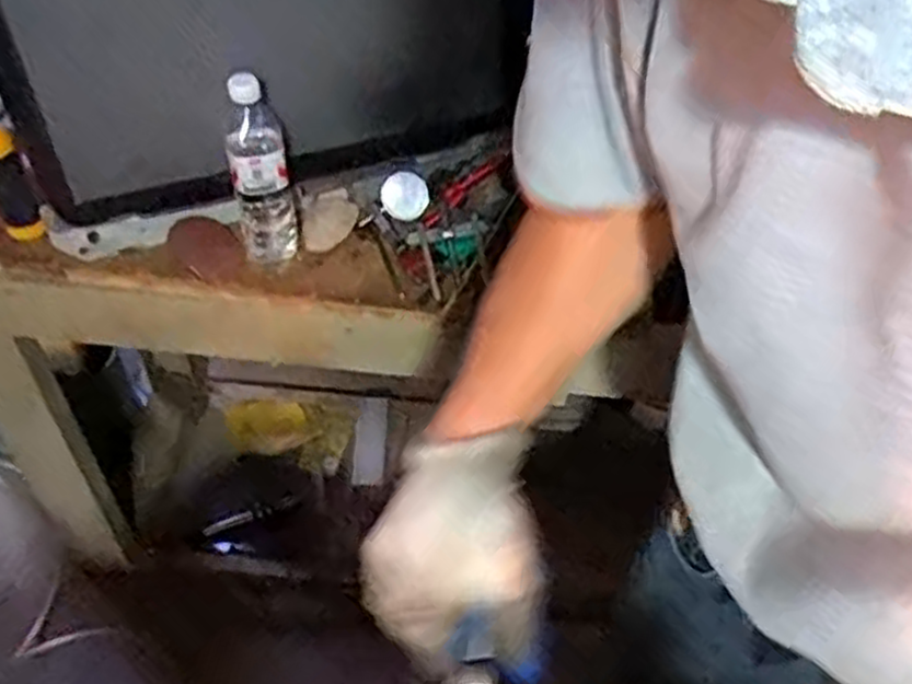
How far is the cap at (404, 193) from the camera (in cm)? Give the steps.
Endpoints: (404, 170), (404, 222)
Actual size ~ 6.4 cm
Size in pixels = 222 - 170 = 52 px
Focal length ~ 850 px
Distance = focal length * actual size / size in pixels = 850 * 6.4 / 52 = 104.6 cm
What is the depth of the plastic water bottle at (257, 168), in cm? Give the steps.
Endpoints: (243, 70), (276, 266)
Actual size ~ 22.8 cm
Size in pixels = sqrt((276 - 243)**2 + (266 - 70)**2) = 199 px
Distance = focal length * actual size / size in pixels = 850 * 22.8 / 199 = 97.4 cm
